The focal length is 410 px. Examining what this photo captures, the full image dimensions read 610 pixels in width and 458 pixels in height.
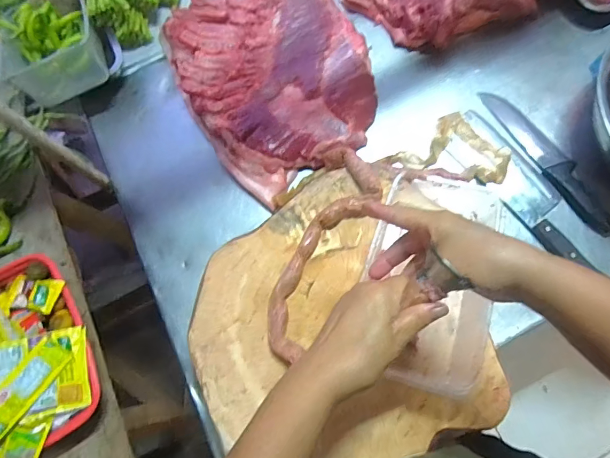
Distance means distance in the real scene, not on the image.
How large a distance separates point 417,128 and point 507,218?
0.228 m

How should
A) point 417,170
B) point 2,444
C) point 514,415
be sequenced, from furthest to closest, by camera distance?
point 514,415 → point 417,170 → point 2,444

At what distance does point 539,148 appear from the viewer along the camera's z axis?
68.9 cm

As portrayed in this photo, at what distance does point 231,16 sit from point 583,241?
716 millimetres

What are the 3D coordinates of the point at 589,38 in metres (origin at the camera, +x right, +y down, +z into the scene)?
(0.548, -0.367, 0.755)

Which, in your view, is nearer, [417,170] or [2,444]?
[2,444]

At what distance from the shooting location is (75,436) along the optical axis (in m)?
0.496

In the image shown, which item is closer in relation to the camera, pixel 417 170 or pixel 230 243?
pixel 230 243

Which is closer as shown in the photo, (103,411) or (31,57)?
(103,411)

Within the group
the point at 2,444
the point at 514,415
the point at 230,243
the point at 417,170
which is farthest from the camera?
the point at 514,415

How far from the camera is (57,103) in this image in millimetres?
710

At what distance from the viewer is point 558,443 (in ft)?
3.718

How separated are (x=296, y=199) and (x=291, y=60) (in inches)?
10.99

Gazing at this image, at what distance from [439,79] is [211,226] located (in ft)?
1.630

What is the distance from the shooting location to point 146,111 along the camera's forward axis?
2.566ft

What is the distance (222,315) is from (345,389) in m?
0.292

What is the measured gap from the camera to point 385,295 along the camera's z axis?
1.113ft

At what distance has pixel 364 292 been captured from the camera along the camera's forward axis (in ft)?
1.134

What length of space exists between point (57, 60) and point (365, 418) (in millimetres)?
730

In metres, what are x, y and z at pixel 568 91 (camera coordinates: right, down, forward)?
(0.475, -0.249, 0.714)

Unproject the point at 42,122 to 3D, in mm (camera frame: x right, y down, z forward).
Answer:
(-383, -156, 620)

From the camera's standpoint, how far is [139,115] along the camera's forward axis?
30.66 inches

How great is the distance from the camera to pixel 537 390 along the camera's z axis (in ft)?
3.882
